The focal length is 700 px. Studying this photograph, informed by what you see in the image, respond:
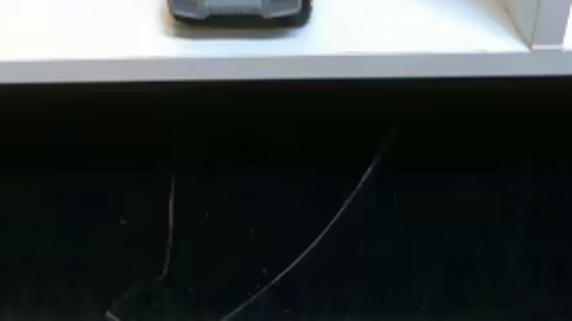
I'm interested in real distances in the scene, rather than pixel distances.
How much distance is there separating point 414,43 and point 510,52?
39mm

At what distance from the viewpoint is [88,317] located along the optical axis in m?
0.30

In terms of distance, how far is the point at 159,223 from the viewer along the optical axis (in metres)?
0.35

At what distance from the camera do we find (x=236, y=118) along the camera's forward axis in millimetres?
422

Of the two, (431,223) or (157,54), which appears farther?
(431,223)

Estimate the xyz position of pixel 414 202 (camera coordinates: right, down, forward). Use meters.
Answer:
(0.063, 0.021, 0.359)

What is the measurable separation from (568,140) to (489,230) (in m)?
0.09

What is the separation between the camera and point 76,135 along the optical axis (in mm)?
409

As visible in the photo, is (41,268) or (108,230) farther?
(108,230)

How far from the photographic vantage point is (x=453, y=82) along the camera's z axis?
449mm

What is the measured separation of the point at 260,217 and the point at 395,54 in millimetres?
108

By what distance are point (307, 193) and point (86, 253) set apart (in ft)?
0.38

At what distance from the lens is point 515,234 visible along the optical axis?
1.114 ft

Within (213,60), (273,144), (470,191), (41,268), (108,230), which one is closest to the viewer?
(213,60)

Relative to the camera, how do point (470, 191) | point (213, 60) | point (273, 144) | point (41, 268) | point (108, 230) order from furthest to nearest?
point (273, 144) > point (470, 191) > point (108, 230) > point (41, 268) > point (213, 60)

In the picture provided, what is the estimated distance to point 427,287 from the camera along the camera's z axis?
1.021ft

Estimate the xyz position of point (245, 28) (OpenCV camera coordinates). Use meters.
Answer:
(-0.019, -0.060, 0.315)

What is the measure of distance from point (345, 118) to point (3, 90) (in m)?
0.23

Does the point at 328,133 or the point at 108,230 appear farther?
the point at 328,133

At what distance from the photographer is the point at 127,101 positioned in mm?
440

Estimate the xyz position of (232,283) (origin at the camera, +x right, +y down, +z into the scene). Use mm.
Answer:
(-25, 55, 313)

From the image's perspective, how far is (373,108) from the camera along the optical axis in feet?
1.41

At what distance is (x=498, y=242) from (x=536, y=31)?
0.10 m
